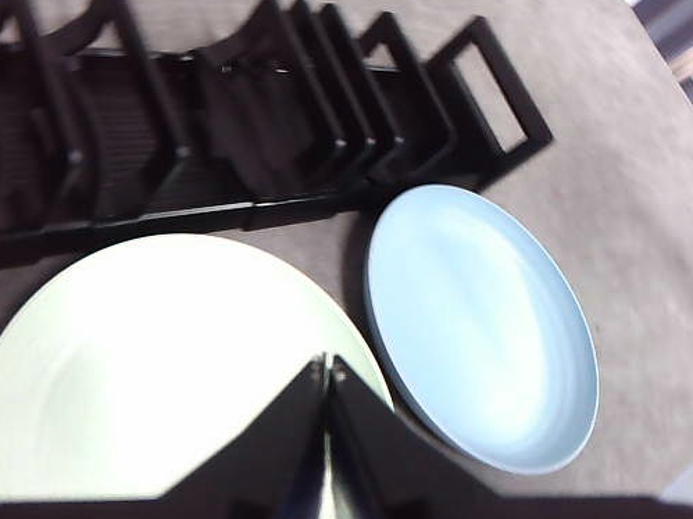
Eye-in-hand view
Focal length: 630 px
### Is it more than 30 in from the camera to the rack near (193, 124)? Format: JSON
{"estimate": false}

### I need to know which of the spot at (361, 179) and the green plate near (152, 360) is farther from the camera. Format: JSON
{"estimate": "spot at (361, 179)"}

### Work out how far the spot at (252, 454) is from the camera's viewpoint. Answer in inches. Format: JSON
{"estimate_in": 3.5}

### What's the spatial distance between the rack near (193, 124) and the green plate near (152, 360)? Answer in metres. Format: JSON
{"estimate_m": 0.150}

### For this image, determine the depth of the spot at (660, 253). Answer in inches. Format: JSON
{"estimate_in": 25.4}

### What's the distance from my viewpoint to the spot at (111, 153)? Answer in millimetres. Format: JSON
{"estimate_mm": 328}

